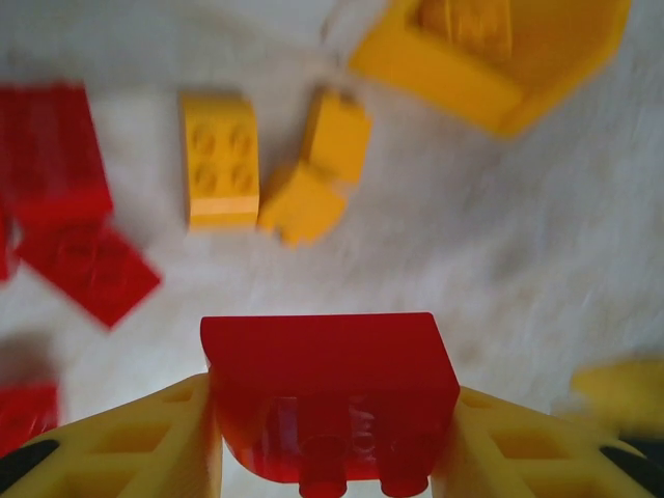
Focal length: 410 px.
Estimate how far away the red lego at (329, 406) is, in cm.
7.8
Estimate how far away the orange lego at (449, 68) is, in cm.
20.9
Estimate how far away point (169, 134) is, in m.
0.19
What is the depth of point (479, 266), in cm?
29.5
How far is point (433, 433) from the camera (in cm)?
7.7
